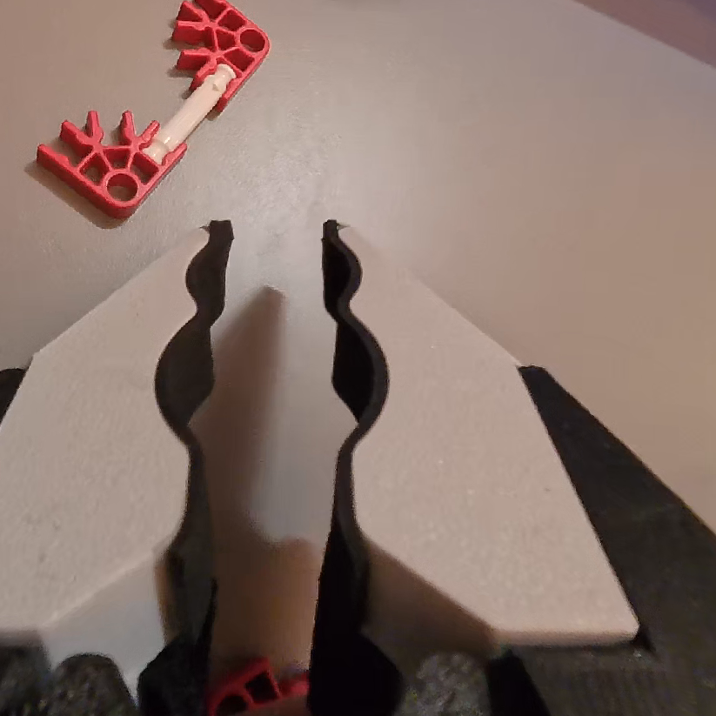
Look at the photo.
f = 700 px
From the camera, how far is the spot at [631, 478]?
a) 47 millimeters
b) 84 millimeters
b) 84 millimeters
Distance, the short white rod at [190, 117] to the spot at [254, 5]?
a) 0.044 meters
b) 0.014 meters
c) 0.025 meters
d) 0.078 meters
a) 0.044 meters
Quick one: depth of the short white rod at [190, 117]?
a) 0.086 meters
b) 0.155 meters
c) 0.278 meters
b) 0.155 meters
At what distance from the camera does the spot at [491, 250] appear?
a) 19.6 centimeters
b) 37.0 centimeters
a) 19.6 centimeters
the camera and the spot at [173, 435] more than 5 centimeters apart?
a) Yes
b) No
a) Yes
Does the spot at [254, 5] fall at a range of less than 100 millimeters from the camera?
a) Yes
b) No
b) No
